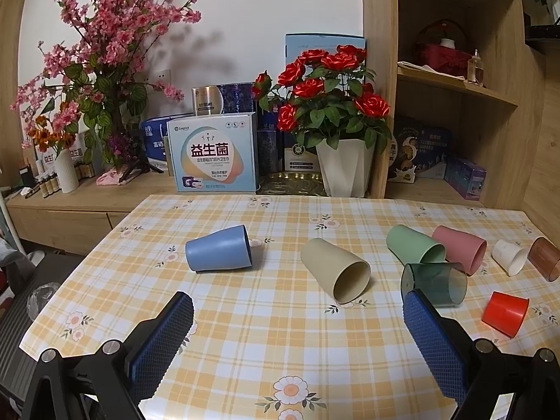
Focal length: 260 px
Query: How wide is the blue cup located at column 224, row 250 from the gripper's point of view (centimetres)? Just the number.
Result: 6.3
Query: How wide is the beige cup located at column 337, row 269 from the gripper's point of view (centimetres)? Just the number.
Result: 6.4
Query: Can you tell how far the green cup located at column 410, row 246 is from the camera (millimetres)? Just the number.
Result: 413
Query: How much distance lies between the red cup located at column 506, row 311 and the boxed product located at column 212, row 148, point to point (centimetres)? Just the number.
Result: 79.9
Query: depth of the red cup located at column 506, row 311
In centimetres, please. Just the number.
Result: 27.0
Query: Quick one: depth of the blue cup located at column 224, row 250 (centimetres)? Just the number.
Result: 40.3
